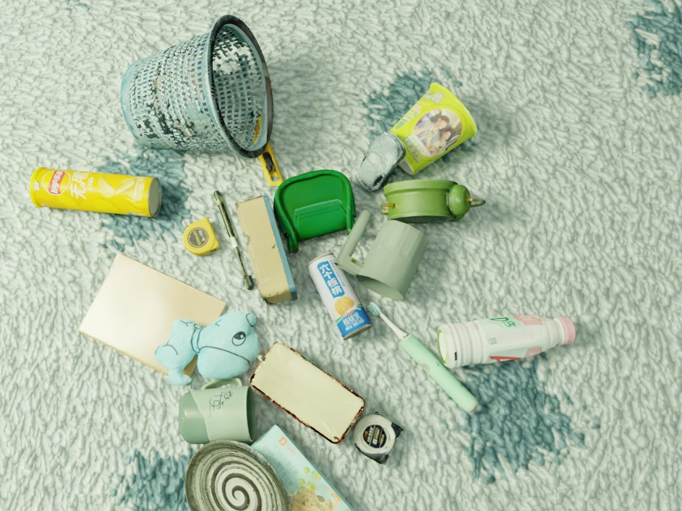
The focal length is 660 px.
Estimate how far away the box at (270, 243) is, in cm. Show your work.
Endpoints: (251, 198), (280, 302)
True size ≈ 17.4 cm
Size in pixels = sqrt((280 - 251)^2 + (302 - 198)^2) = 108 px
Depth = focal length * true size / size in pixels = 660 * 17.4 / 108 = 106.3 cm
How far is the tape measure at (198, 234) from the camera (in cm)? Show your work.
Endpoints: (192, 222), (206, 254)
True size ≈ 5.8 cm
Size in pixels = sqrt((206 - 192)^2 + (254 - 222)^2) = 35 px
Depth = focal length * true size / size in pixels = 660 * 5.8 / 35 = 109.4 cm
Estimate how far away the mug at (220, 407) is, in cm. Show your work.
Endpoints: (178, 411), (252, 411)
True size ≈ 11.4 cm
Size in pixels = 252 - 178 = 74 px
Depth = focal length * true size / size in pixels = 660 * 11.4 / 74 = 101.7 cm
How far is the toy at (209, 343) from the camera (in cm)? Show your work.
Endpoints: (155, 356), (258, 339)
True size ≈ 16.7 cm
Size in pixels = sqrt((258 - 155)^2 + (356 - 339)^2) = 104 px
Depth = focal length * true size / size in pixels = 660 * 16.7 / 104 = 106.0 cm
